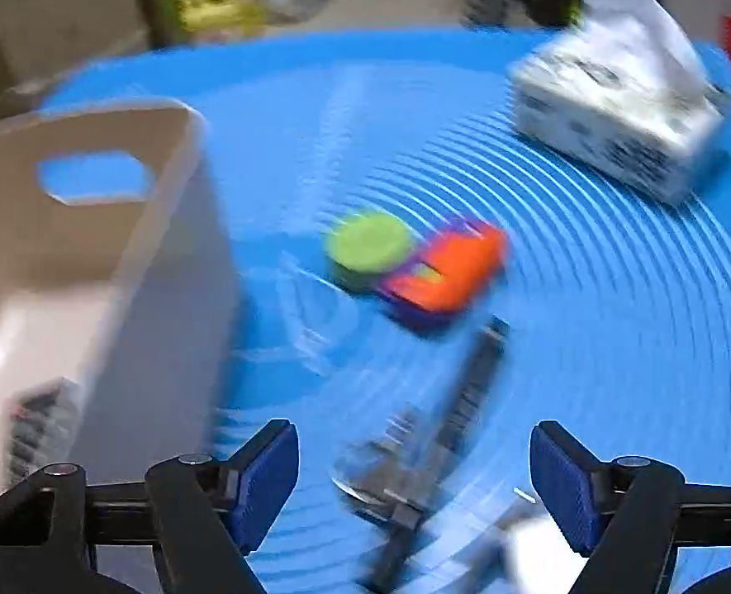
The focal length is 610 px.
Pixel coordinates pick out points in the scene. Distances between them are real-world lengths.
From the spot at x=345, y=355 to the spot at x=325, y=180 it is 0.150 meters.
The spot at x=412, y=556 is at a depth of 0.245 meters.
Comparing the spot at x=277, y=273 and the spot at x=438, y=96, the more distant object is the spot at x=438, y=96.
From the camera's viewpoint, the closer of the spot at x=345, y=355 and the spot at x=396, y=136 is the spot at x=345, y=355.
